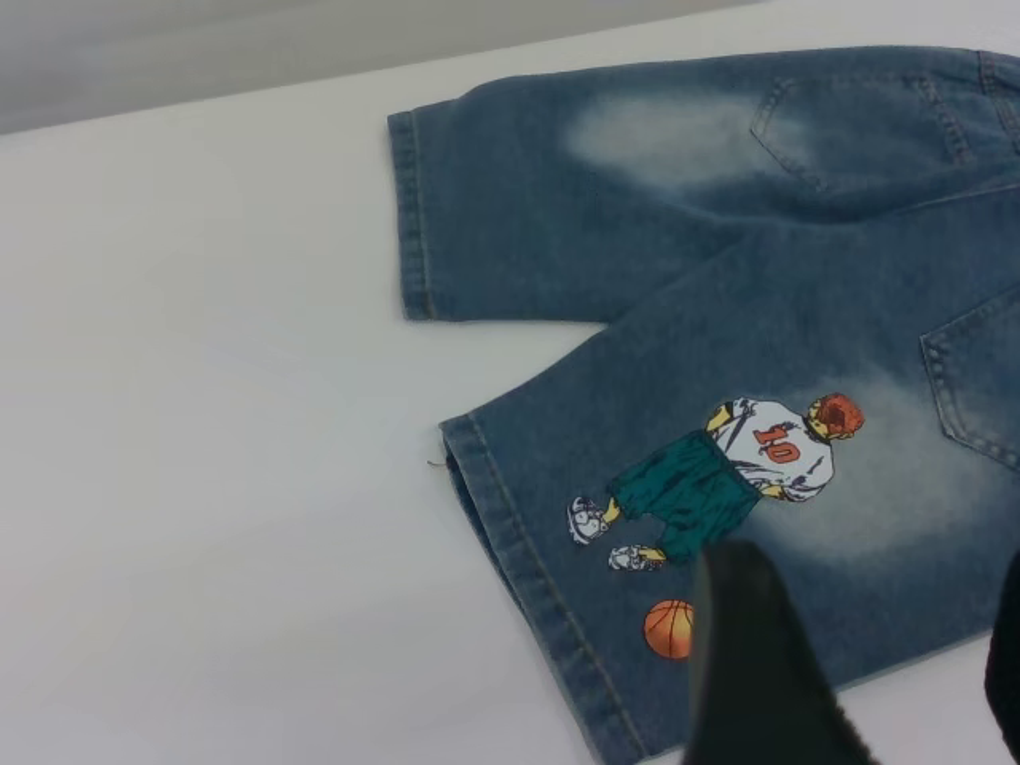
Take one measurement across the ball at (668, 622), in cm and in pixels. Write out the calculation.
Actual span ~ 2.6 cm
Edge pixels: (668, 601), (668, 657)
Span in the image = 657 - 601 = 56 px
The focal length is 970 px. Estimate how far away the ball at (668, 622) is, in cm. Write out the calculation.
Depth = focal length * actual span / span in the image = 970 * 2.6 / 56 = 45.0 cm
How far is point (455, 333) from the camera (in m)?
0.56
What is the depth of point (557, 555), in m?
0.47
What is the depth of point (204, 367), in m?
0.56
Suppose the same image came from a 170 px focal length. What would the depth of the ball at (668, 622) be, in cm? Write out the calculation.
Depth = focal length * actual span / span in the image = 170 * 2.6 / 56 = 7.9 cm
